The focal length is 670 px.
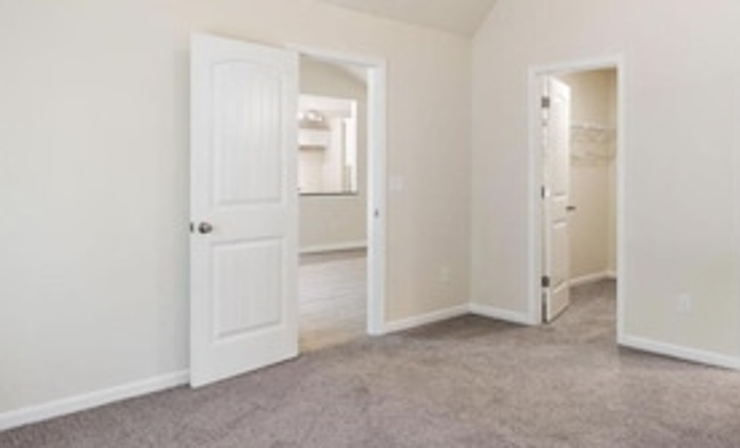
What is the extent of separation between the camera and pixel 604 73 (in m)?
6.97

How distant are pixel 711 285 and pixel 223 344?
295 cm

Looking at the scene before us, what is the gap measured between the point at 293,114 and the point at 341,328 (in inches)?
68.8

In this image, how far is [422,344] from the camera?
15.4 feet

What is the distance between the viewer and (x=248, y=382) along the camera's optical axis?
396 cm

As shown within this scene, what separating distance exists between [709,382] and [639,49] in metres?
2.09

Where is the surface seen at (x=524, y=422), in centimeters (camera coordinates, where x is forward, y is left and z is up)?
(334, -75, -92)

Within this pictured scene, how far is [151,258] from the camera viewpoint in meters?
3.74

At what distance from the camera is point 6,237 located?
3251 mm

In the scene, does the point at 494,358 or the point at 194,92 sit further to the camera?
the point at 494,358

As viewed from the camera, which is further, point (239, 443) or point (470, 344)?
point (470, 344)

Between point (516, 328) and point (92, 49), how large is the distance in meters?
3.42

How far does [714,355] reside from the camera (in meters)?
4.17

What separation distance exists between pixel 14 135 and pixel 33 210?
1.20 feet

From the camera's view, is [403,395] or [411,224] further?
[411,224]

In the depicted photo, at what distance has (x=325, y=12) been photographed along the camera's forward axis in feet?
14.5

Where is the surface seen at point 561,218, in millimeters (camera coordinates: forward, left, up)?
(5454, -1577, 69)

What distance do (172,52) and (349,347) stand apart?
2.22m

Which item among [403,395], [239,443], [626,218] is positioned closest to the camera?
[239,443]

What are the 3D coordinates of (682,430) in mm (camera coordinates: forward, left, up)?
(3210, -1461, -937)

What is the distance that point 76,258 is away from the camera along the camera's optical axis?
11.4 ft

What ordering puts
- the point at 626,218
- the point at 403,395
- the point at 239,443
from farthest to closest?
the point at 626,218, the point at 403,395, the point at 239,443

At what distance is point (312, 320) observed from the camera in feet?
17.9
